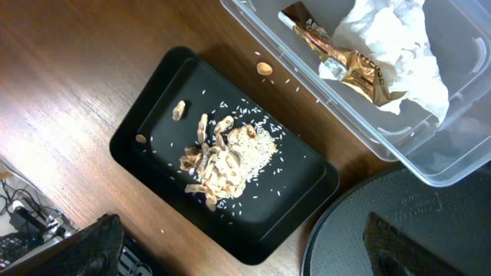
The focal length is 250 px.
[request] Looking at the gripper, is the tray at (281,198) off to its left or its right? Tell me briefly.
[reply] Should be right.
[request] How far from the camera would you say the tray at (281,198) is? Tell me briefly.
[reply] About 36.2 cm from the camera.
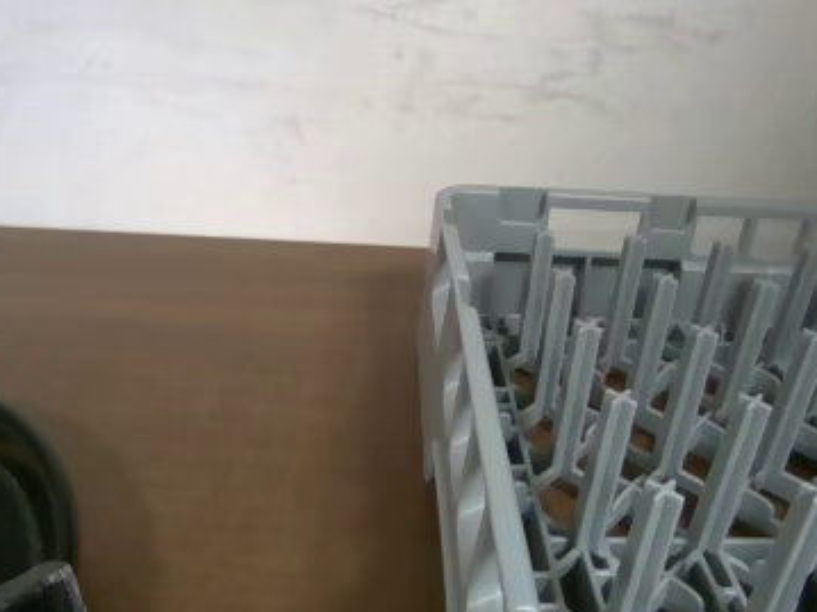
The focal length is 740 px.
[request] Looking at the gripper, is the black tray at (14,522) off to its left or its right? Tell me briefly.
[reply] Should be left.
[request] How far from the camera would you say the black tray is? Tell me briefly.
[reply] About 32.1 cm from the camera.
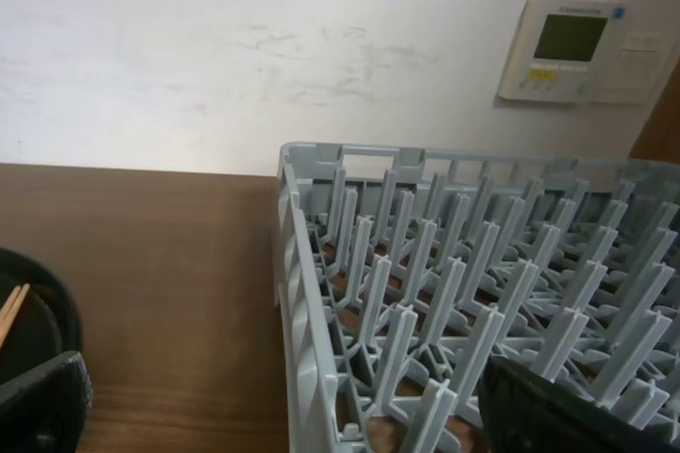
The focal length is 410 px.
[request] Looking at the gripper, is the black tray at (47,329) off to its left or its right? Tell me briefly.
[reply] Should be left.
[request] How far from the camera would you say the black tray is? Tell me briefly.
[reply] About 32.0 cm from the camera.
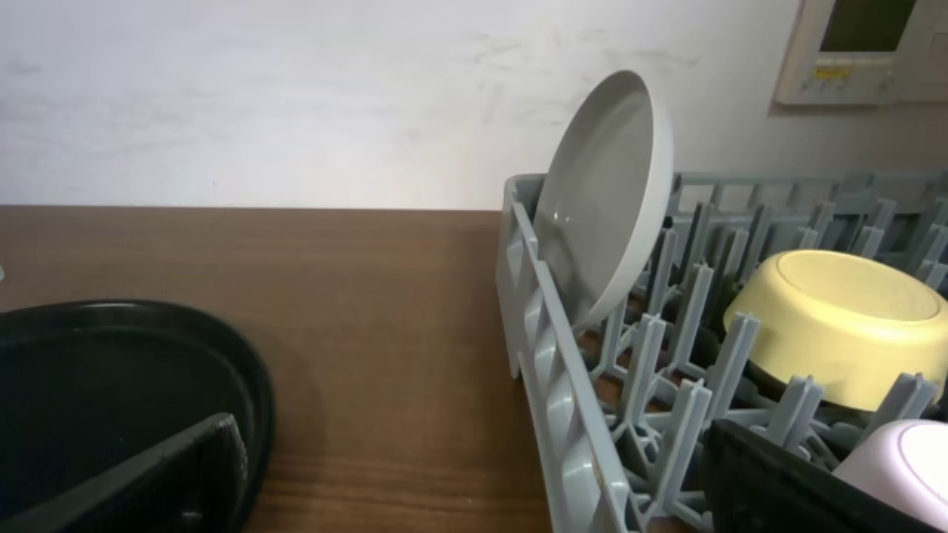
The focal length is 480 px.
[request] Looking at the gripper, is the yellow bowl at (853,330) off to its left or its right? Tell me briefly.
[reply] Should be right.
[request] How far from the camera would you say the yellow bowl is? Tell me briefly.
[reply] About 25.3 cm from the camera.
